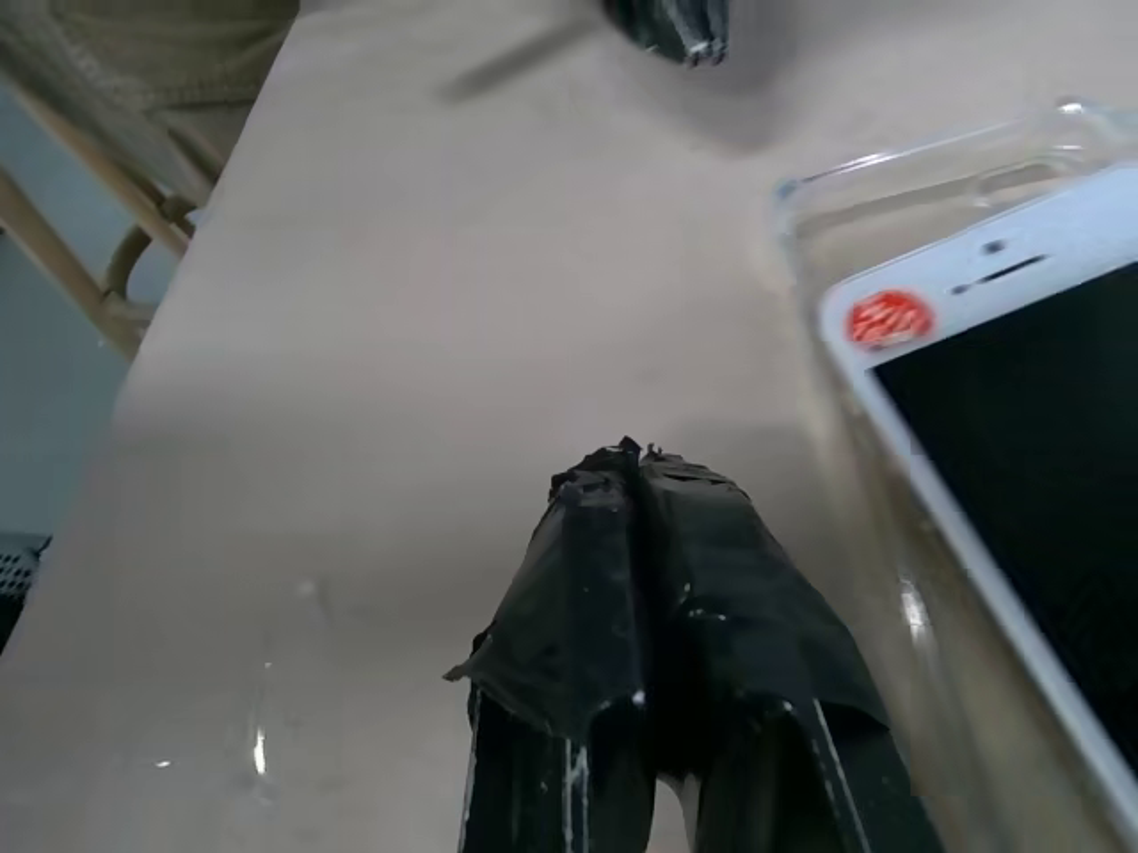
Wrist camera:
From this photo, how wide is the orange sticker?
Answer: I'd estimate 1.4 centimeters.
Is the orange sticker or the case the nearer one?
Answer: The case is in front.
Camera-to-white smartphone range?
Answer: Looks like 10.4 centimeters.
